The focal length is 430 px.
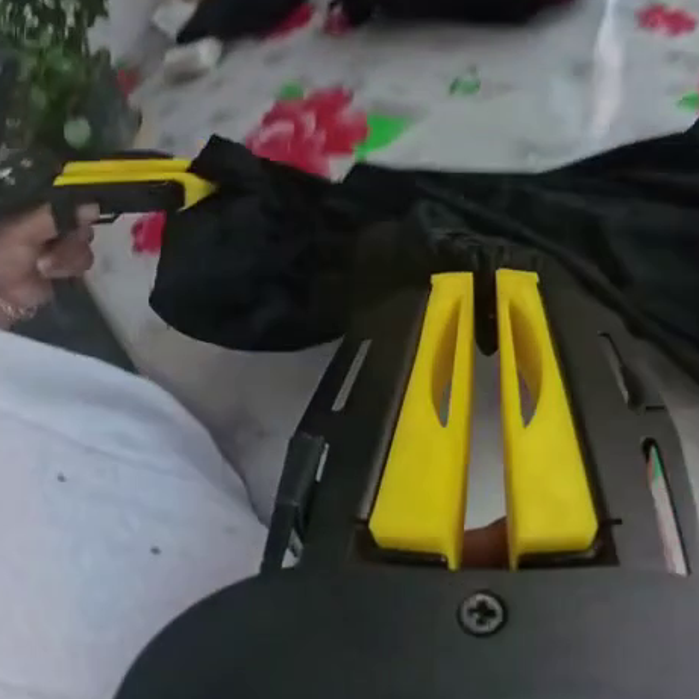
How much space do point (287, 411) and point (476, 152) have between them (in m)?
0.395

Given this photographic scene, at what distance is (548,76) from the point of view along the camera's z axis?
1.549ft

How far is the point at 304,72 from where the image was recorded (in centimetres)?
71.1

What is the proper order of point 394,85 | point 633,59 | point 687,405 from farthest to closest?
point 394,85 > point 633,59 > point 687,405

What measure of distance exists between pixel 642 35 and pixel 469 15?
297 millimetres

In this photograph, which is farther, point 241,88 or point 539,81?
point 241,88

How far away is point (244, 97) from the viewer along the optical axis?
77.1 centimetres

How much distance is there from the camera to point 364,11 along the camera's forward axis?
0.626m

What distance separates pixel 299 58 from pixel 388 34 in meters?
0.195

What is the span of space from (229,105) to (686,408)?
928mm

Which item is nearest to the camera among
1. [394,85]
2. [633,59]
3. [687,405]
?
[687,405]

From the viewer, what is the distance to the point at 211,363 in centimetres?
57.0

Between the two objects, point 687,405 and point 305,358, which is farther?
point 305,358

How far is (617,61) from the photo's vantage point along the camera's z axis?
1.411 ft

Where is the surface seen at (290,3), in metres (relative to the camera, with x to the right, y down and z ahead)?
(-0.195, -0.800, 0.814)

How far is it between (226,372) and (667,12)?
2.887 feet

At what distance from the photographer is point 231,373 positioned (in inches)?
21.54

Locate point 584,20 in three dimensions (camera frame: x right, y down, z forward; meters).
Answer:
(0.352, -0.532, 0.475)

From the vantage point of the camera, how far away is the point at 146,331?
0.660 m

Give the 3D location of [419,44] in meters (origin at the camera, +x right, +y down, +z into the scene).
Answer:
(0.093, -0.518, 0.603)

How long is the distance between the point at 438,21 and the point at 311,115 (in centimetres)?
29.2

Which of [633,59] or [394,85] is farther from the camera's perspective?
[394,85]

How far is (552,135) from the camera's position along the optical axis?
0.444m
